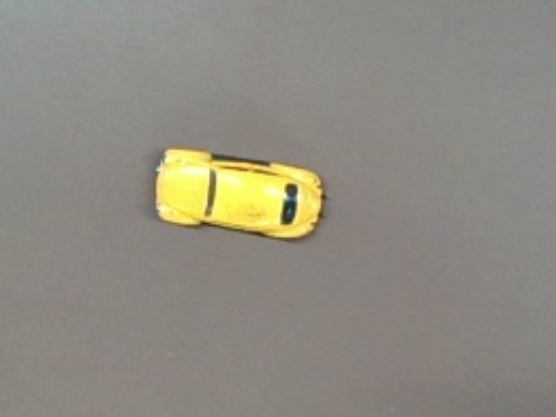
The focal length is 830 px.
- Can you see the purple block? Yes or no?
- No
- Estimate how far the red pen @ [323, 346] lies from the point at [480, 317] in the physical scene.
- Red pen not found
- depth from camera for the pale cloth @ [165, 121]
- Not in view
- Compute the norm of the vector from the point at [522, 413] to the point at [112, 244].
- 30.3 cm
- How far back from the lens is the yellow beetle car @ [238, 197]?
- 52.0 cm
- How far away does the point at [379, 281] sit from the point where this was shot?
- 55.6 cm
